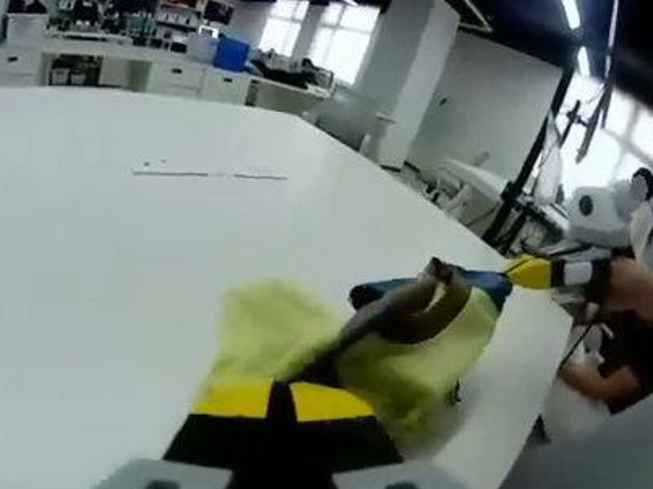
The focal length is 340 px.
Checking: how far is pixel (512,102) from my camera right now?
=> 4.098 m
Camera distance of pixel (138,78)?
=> 2.033 m
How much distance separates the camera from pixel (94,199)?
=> 0.343 m
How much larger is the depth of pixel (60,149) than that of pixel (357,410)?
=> 0.314 m
